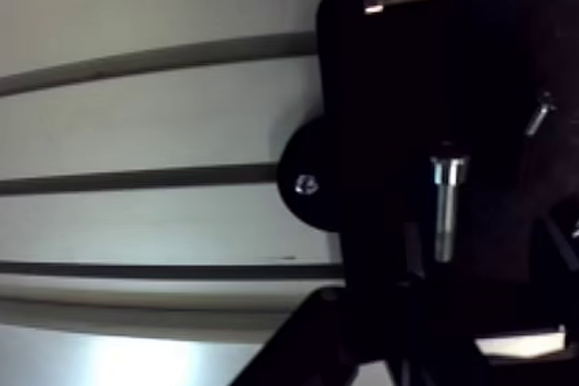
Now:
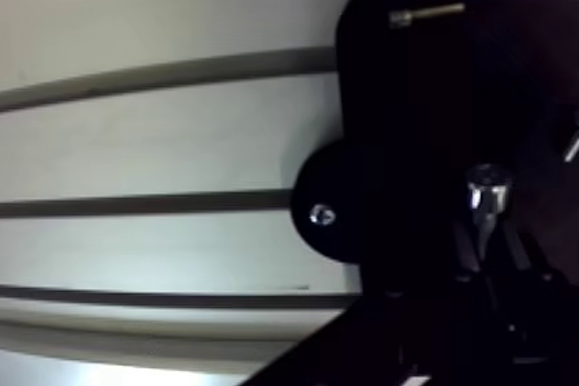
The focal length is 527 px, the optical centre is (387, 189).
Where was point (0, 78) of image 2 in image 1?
[9, 63]
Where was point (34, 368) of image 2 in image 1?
[37, 343]
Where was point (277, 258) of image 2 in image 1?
[265, 229]
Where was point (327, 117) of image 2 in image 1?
[310, 97]
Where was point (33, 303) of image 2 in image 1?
[35, 279]
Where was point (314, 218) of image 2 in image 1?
[299, 188]
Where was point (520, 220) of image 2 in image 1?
[489, 191]
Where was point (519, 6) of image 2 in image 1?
out of view
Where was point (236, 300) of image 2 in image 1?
[227, 271]
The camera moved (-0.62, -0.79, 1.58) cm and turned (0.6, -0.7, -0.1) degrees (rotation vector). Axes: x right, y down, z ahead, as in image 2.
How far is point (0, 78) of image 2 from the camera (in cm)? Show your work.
In image 1: (9, 63)
Lens distortion: too large to triangulate
Depth ≈ 15.8 cm
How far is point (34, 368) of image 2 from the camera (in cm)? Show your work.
In image 1: (37, 343)
Lens distortion: too large to triangulate
Depth ≈ 22.8 cm
